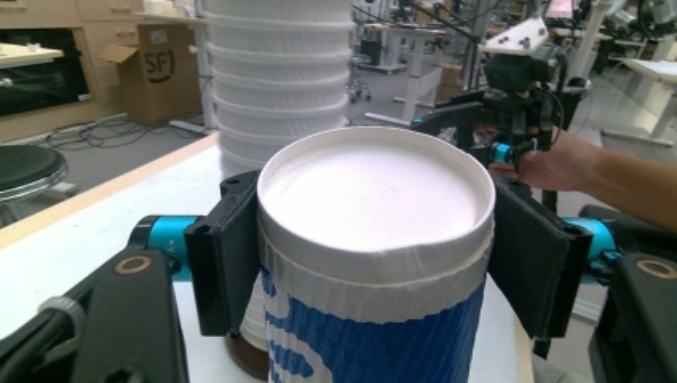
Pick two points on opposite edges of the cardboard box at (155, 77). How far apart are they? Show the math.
Real span ≈ 60.9 cm
Edges: (140, 27), (168, 120)
Apparent span = √((168 − 140)² + (120 − 27)²) = 97 px
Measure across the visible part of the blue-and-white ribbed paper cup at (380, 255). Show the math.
Real span ≈ 5.2 cm
Edges: (264, 255), (487, 255)
Apparent span = 487 − 264 = 223 px
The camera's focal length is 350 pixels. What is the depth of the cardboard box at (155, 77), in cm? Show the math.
Depth = focal length × real span ÷ apparent span = 350 × 60.9 ÷ 97 = 219.7 cm
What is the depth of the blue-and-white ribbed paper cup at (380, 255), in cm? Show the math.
Depth = focal length × real span ÷ apparent span = 350 × 5.2 ÷ 223 = 8.2 cm
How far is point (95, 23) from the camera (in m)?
2.310
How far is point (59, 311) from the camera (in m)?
0.063
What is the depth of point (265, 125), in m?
0.178
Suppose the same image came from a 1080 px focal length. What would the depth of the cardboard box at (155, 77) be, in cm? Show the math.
Depth = focal length × real span ÷ apparent span = 1080 × 60.9 ÷ 97 = 678.1 cm
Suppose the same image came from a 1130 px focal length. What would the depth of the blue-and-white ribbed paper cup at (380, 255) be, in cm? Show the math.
Depth = focal length × real span ÷ apparent span = 1130 × 5.2 ÷ 223 = 26.3 cm
